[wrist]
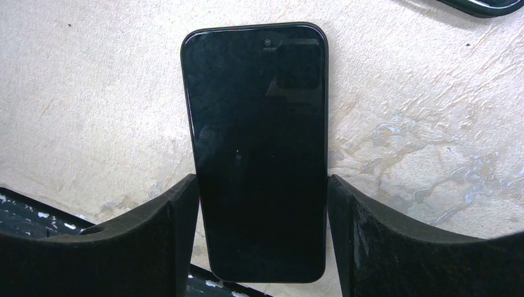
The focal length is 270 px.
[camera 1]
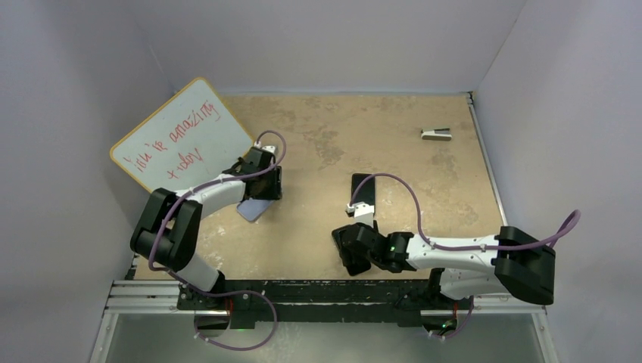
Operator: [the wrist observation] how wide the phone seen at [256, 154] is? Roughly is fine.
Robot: 71 millimeters
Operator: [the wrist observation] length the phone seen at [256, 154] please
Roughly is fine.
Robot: 145 millimeters or so.
